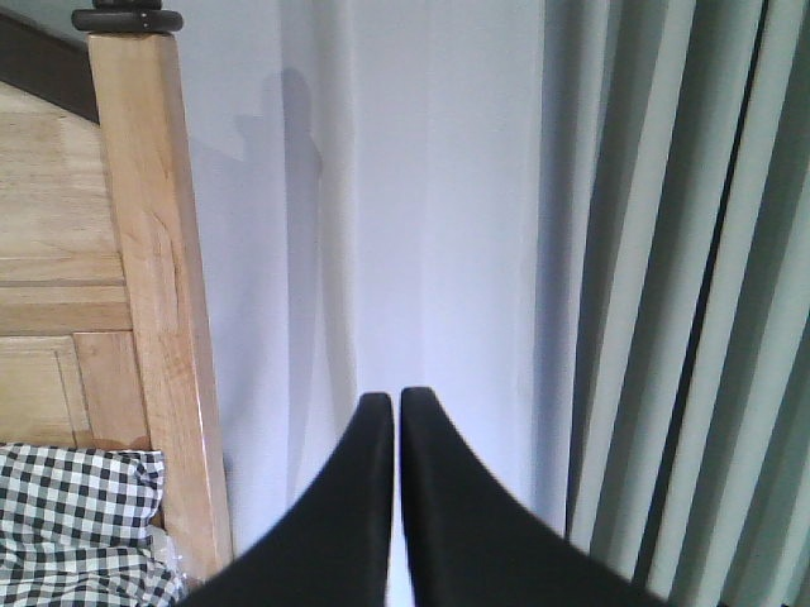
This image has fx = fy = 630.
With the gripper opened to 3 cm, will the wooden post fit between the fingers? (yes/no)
no
